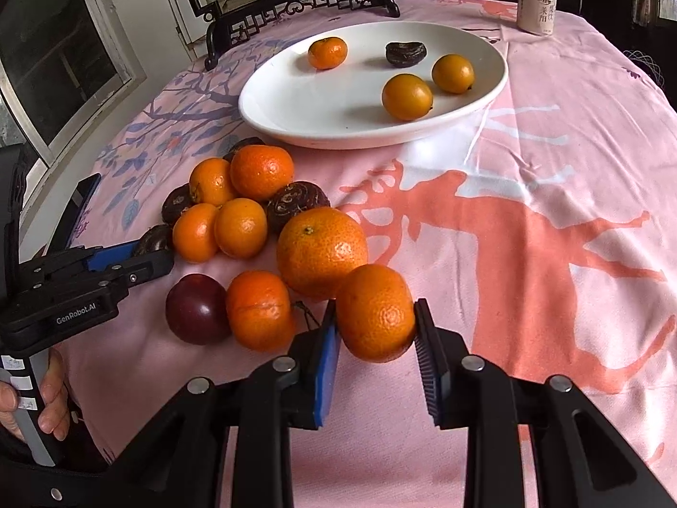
(1) The tangerine at pixel <377, 312> width, in m? Number only.
Solution: 0.028
(2) how far between the tangerine at pixel <377, 312> and the white plate at pixel <288, 103>
Use m. Number only.
Solution: 0.244
(3) The white plate at pixel <288, 103> and the tangerine at pixel <377, 312>: which one is nearer to the camera?
Solution: tangerine
